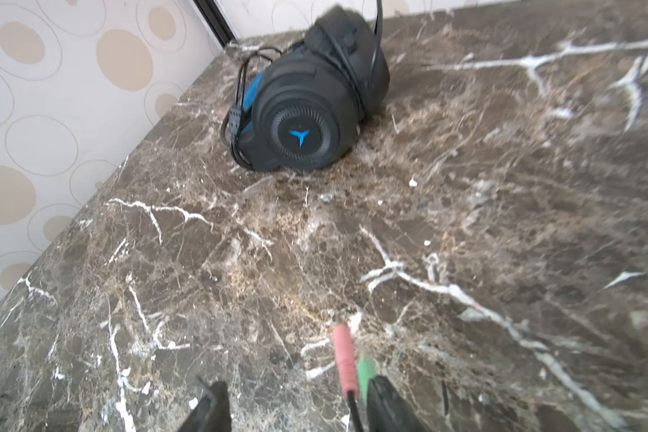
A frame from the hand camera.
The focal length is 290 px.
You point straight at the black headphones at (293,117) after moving 0 centimeters to the left and 5 centimeters up.
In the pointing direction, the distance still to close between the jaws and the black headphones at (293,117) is 20 centimeters.
